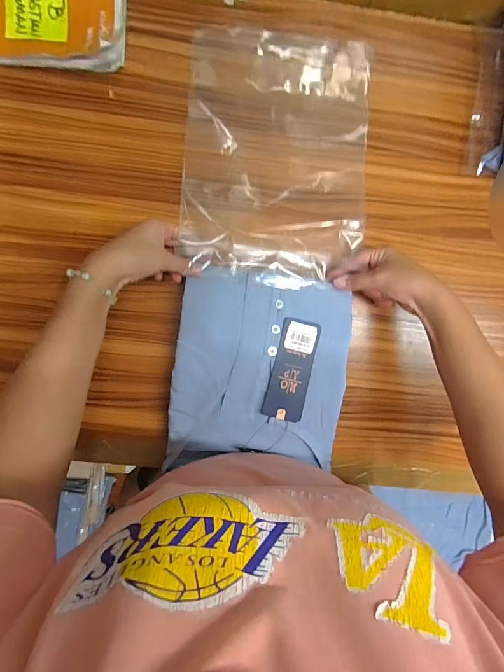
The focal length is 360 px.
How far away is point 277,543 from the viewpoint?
21.9 cm

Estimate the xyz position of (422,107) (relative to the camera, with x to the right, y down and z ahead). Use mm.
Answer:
(217, -289, 453)

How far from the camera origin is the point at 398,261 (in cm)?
40.2

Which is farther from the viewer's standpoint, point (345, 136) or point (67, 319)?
point (345, 136)

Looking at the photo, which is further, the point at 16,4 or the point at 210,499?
the point at 16,4

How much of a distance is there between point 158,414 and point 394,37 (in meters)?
0.563

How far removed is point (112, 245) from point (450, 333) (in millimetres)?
356

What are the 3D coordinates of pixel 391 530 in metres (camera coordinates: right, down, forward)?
(0.090, 0.126, 0.232)

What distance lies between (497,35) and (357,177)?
249 mm

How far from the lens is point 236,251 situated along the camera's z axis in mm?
428

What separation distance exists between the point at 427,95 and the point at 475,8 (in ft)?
0.417

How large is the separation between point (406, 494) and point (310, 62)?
1.003 meters

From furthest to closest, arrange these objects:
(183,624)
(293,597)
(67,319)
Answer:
(67,319)
(293,597)
(183,624)

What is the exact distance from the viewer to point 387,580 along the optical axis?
196 millimetres

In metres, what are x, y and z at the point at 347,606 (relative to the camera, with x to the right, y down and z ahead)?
(0.049, 0.141, 0.186)

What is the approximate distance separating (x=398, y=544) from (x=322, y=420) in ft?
0.711

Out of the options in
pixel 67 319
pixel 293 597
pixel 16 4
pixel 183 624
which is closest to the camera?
pixel 183 624

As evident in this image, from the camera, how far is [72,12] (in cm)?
42.5

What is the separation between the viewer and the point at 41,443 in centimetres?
29.9

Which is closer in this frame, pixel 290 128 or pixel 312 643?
pixel 312 643

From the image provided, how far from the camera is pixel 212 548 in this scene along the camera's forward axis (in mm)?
201

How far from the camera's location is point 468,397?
1.172 ft

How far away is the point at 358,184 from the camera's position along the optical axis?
0.453 metres
